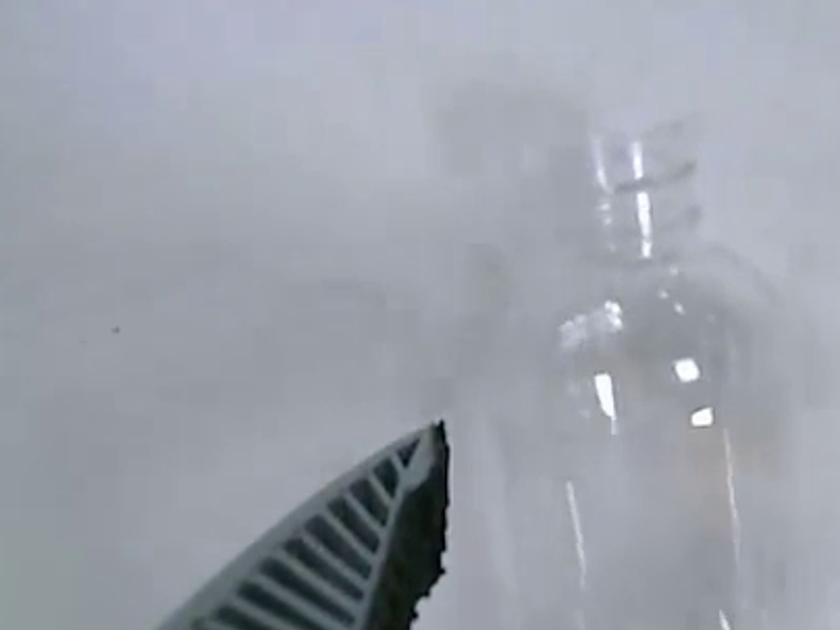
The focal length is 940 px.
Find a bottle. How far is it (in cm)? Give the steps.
Location: (660, 606)
Opposite edges: (493, 491), (785, 460)
Size in the image = sqrt((785 - 493)**2 + (491 - 460)**2) = 294 px
Real size ~ 4.8 cm
Depth = focal length * real size / size in the image = 940 * 4.8 / 294 = 15.3 cm
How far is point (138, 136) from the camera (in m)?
0.149
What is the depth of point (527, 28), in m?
0.139
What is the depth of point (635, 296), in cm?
14.7
